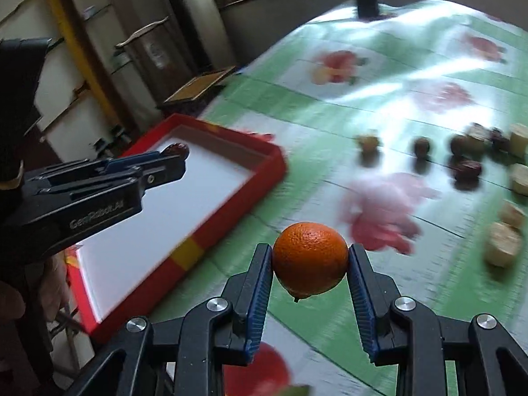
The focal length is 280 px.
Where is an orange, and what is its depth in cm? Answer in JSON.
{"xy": [308, 251], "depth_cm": 10.6}
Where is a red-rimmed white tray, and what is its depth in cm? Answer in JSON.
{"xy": [123, 269], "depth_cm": 23.5}
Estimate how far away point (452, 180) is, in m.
0.22
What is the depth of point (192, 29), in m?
1.57
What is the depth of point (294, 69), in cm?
43.3
